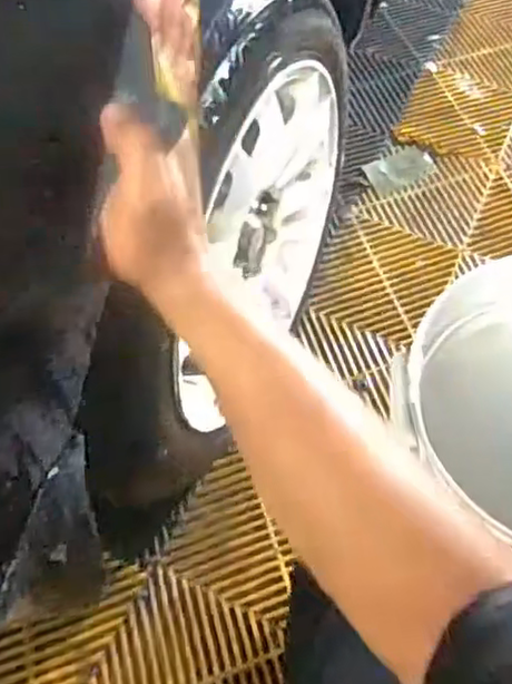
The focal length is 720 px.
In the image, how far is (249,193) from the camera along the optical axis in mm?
698

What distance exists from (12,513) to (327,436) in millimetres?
218

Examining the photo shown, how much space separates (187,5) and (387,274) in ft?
2.254

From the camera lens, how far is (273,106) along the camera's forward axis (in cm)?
64.5

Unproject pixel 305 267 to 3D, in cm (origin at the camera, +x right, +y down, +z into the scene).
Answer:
(6.4, -9.8, 90.6)

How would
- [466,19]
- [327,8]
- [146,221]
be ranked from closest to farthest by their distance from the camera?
[146,221]
[327,8]
[466,19]

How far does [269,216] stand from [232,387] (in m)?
0.427

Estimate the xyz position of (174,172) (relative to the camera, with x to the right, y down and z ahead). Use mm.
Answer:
(-42, -90, 369)

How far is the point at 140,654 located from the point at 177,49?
26.19 inches

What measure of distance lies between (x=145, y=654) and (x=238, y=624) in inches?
3.95

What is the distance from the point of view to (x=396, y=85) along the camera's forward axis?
1194mm

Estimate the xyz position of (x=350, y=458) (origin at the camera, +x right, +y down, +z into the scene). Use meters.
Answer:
(0.049, 0.056, 0.379)

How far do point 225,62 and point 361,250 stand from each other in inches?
22.20

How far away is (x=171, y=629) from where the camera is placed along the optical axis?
852 millimetres

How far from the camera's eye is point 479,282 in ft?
2.415

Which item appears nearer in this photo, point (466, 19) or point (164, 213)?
point (164, 213)

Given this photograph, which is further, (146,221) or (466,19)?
(466,19)

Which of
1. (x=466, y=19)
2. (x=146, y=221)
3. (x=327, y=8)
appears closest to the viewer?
(x=146, y=221)

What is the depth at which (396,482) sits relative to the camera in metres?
0.377

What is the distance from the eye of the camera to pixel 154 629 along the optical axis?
0.853 m

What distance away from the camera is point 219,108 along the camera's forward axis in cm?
54.0

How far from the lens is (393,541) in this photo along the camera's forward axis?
14.75 inches
